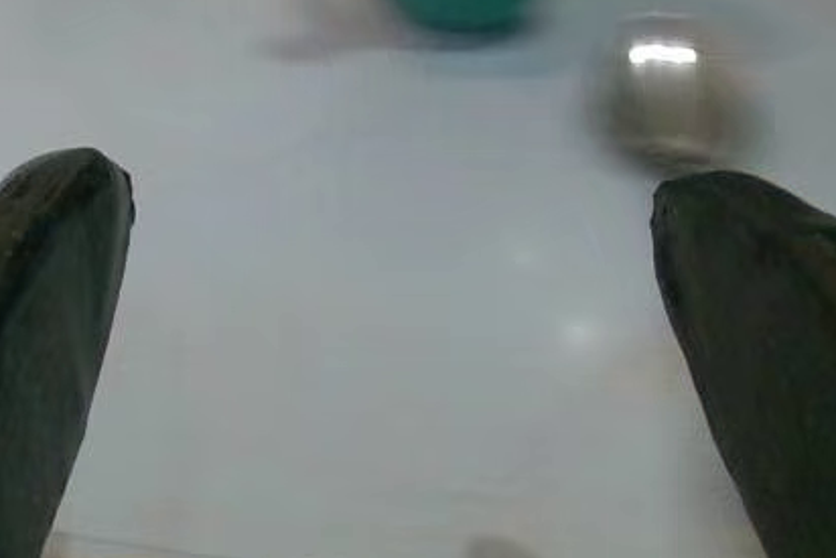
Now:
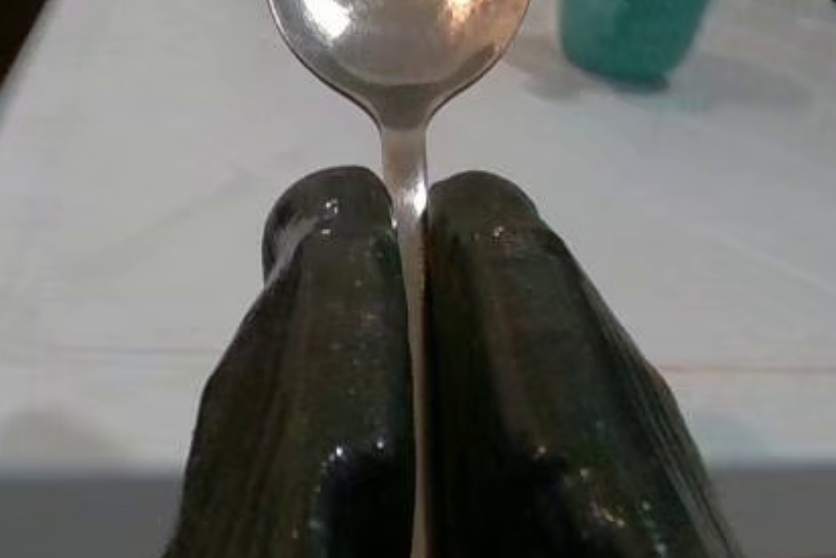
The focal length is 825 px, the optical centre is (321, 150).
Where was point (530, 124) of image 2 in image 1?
[276, 92]
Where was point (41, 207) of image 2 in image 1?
out of view
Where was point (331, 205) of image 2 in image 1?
on the gripper
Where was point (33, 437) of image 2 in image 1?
out of view
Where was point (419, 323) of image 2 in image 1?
on the gripper
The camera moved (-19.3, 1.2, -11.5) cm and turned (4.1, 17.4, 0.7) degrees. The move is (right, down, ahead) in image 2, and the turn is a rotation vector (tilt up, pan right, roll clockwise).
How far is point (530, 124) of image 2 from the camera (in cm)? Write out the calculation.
Match in image 1: (276, 92)
Lens distortion: small
Without the rotation = (276, 92) rotated by (-4.1, -17.4, -0.7) degrees = (12, 152)
Shift in x = 12 - 530 = -518 px
Pixels from centre = 12 - 321 = -309 px
Depth = (focal length * move right - pixels from centre * move ahead) / shift = (825 * (-19.3) - (-309) * (-11.5)) / (-518) = (-15922.5 - 3553.5) / (-518) = -19476 / (-518) = 37.6 cm
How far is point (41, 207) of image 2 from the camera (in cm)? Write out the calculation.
Match in image 1: out of view, so can't triangulate
Estimated depth ~ 26.1 cm
